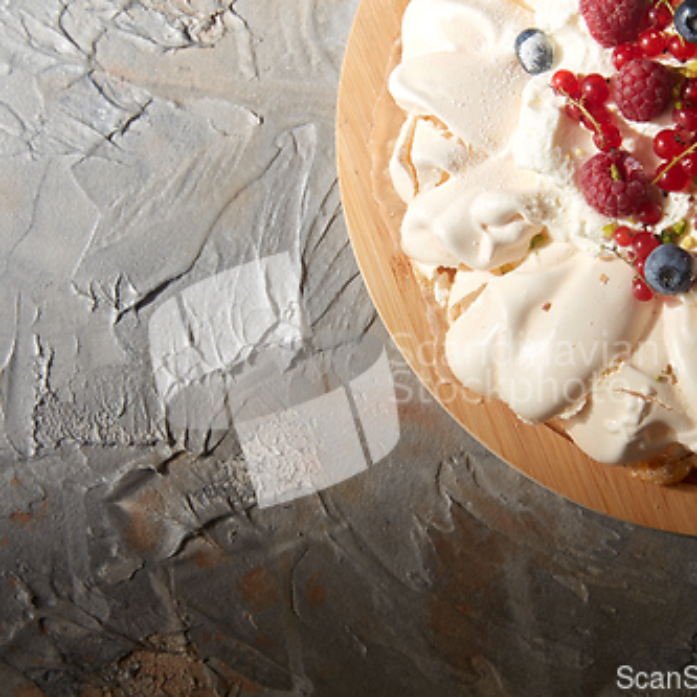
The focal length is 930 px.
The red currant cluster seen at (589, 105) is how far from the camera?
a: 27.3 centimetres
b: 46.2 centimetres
a: 27.3 centimetres
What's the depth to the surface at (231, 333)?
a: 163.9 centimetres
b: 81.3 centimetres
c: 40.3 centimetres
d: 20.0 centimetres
c: 40.3 centimetres
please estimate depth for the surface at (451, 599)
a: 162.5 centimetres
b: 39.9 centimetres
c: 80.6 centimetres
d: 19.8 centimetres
b: 39.9 centimetres
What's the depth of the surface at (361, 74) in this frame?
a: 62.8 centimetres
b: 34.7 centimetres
b: 34.7 centimetres
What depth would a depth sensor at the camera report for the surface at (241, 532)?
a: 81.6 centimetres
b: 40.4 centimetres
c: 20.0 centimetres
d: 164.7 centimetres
b: 40.4 centimetres
